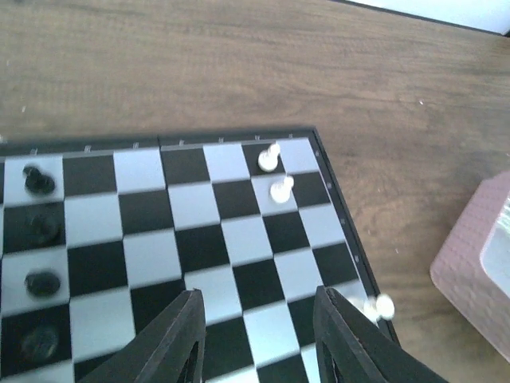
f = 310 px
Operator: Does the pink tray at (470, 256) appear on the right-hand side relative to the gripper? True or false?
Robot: true
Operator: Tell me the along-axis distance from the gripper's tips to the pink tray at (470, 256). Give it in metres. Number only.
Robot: 0.131
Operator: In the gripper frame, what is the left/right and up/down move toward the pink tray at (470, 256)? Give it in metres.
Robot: right 0.169, down 0.077
